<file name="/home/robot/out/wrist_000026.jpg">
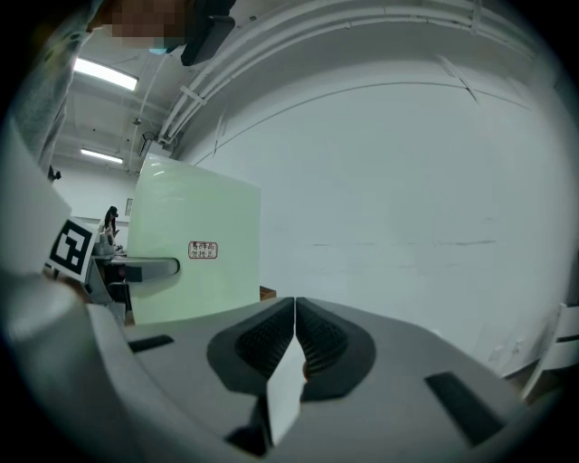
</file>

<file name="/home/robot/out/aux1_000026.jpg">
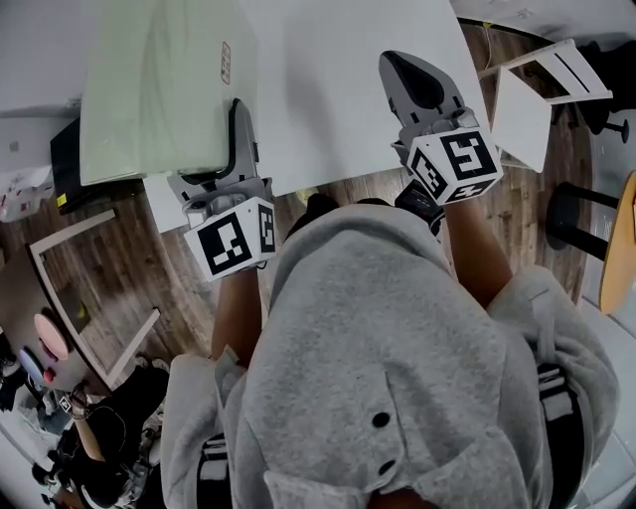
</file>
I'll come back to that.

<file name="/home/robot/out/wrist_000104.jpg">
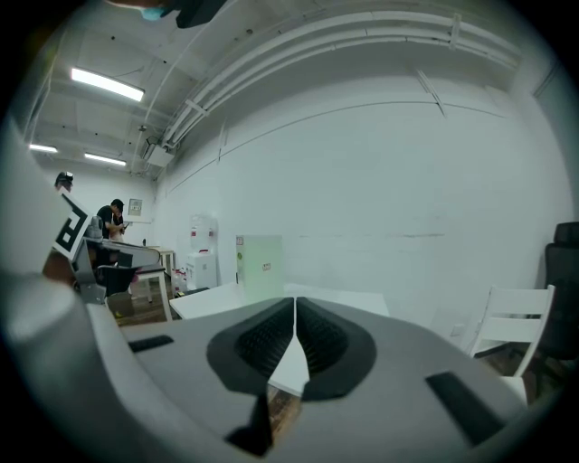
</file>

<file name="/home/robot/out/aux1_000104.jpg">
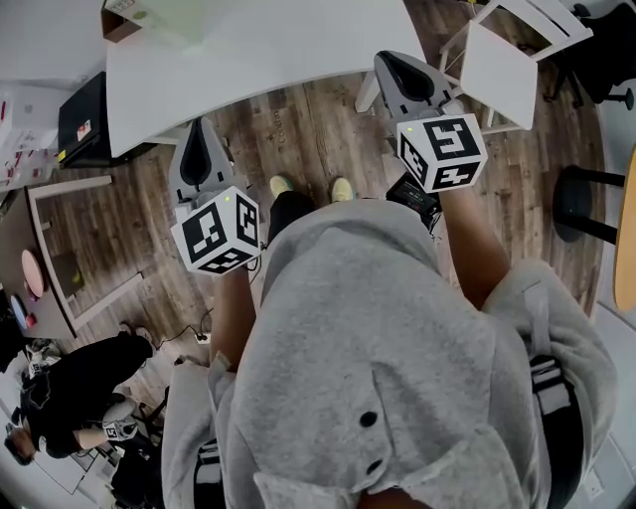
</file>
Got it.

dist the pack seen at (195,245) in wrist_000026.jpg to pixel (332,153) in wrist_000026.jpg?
roughly 81.9 centimeters
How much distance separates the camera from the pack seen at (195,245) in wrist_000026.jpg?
roughly 21.2 centimeters
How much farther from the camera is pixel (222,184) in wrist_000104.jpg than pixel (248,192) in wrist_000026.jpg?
127.7 centimeters
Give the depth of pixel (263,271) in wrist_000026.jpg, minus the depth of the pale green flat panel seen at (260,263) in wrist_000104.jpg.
31.4 centimeters
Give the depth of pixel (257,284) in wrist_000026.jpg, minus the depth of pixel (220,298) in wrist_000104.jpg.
-32.0 centimeters
